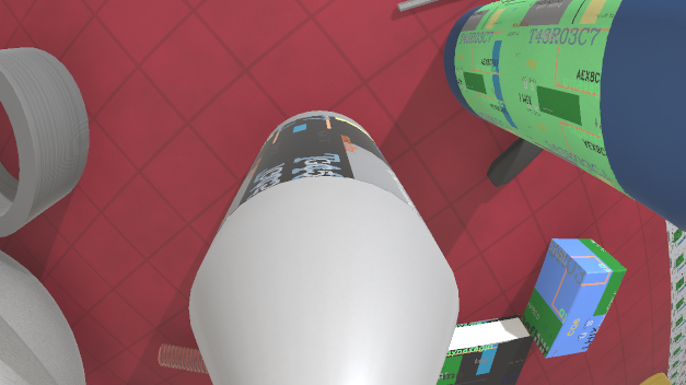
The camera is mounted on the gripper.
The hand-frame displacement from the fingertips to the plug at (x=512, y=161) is ten centimetres right, eight centimetres up and five centimetres forward.
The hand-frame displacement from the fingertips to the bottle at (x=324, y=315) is one centimetre left, eight centimetres up and seven centimetres back.
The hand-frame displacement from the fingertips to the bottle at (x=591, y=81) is five centimetres right, twelve centimetres up and five centimetres back.
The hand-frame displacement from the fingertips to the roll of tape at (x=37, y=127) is thirteen centimetres left, ten centimetres up and two centimetres forward.
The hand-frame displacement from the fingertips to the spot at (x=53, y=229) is seventeen centimetres left, three centimetres up and six centimetres forward.
